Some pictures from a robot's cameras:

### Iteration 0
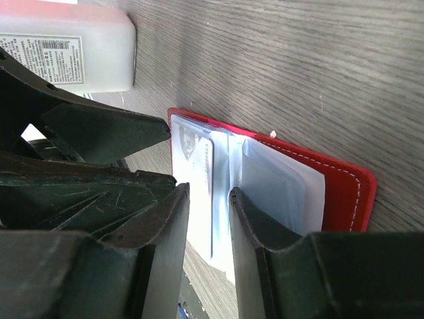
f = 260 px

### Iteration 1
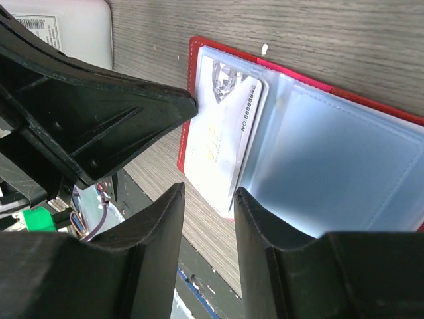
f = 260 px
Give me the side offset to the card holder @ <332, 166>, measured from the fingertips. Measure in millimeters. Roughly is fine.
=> Right by 54 millimeters
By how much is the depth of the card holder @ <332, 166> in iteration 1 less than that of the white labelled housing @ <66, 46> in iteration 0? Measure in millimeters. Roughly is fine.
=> 113 millimeters
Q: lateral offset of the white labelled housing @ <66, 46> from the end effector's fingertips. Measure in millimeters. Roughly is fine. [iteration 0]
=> Left by 126 millimeters
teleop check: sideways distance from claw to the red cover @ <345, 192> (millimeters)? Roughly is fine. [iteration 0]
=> Right by 51 millimeters
